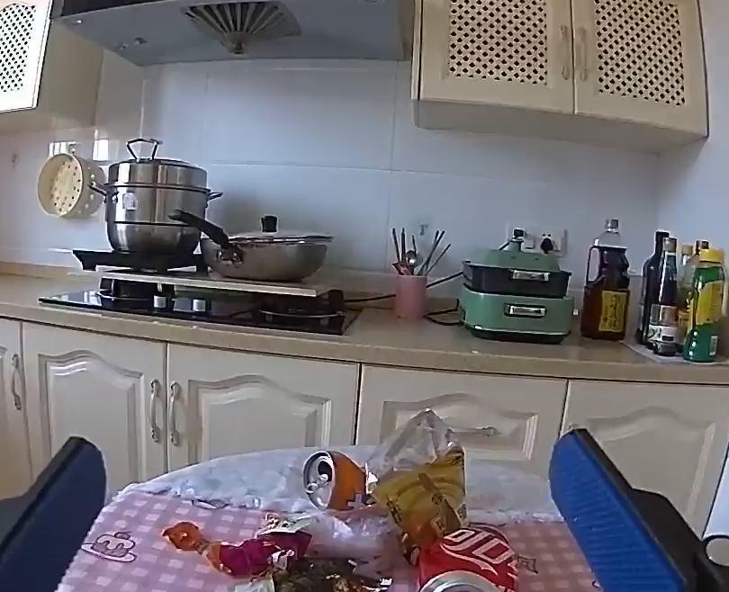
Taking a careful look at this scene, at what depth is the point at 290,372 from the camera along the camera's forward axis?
1.073m

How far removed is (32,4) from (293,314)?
1.293m

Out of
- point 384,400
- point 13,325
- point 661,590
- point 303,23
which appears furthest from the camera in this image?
point 303,23

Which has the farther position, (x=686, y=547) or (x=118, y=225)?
(x=118, y=225)

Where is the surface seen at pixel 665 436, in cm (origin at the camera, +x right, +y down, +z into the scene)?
(62.4, 29.2, 100.2)

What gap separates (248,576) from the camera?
41.6 cm

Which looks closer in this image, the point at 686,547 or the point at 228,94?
the point at 686,547

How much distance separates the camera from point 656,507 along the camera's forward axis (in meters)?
0.081

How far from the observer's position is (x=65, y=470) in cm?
8.9

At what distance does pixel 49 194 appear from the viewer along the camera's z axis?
5.535ft

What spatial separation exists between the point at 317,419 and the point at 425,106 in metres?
0.776

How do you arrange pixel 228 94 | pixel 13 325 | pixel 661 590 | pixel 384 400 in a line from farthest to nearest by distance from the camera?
pixel 228 94, pixel 13 325, pixel 384 400, pixel 661 590

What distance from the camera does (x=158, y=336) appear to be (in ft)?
3.606

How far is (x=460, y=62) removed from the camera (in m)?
1.223

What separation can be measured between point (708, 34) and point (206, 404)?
1.494 metres

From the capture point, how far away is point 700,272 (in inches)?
39.91

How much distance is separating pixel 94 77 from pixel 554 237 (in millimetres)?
1576

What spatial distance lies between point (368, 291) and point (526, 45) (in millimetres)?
800

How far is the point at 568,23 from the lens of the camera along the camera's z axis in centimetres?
118.2

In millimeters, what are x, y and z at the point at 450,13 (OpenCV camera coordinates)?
(217, -681, 1211)

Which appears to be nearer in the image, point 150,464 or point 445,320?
point 150,464

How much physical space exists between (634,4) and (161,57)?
55.40 inches

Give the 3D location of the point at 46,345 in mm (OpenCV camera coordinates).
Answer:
(-738, 122, 1140)
